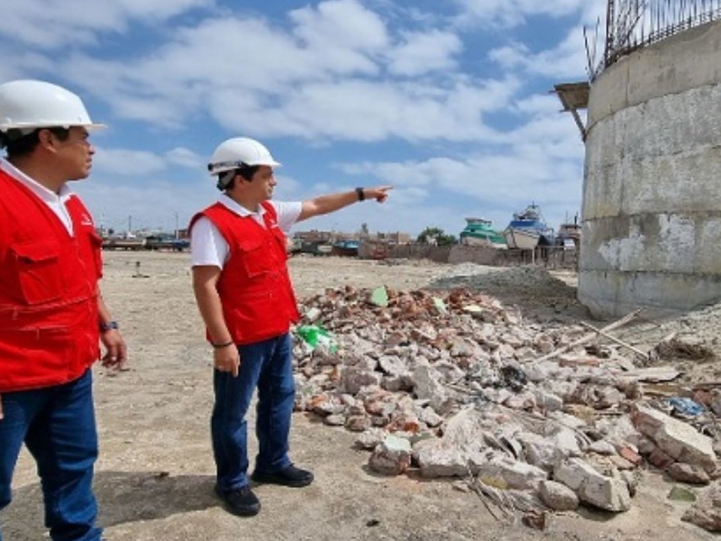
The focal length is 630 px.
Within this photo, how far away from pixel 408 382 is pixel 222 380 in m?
2.32

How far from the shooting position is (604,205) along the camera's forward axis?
938cm

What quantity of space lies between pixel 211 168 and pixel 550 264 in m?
26.6

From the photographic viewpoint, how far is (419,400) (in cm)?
475

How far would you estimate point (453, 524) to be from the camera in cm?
301

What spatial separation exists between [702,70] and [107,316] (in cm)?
798

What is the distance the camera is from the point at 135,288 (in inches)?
627

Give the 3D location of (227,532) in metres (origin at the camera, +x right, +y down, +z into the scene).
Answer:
(-0.59, 1.18, 2.89)

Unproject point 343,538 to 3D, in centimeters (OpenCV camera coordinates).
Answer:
(-7, 121, 288)

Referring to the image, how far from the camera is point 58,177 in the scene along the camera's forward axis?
222 cm

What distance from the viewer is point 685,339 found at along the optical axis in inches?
247

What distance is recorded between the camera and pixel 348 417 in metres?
4.63

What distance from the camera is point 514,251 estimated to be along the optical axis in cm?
3051

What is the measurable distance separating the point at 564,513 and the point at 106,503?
7.54ft

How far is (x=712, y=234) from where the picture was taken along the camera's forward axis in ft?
24.9

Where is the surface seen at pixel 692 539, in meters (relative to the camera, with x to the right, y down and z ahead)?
(1.60, 1.30, 2.94)

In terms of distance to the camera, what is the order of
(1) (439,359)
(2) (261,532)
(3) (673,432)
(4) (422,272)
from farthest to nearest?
(4) (422,272)
(1) (439,359)
(3) (673,432)
(2) (261,532)

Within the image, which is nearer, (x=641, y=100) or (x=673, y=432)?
(x=673, y=432)

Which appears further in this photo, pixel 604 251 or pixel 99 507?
pixel 604 251

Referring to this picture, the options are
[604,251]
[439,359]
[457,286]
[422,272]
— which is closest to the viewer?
[439,359]

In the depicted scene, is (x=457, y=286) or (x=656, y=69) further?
(x=457, y=286)

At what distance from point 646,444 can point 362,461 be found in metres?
1.82

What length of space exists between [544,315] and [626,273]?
1544 mm
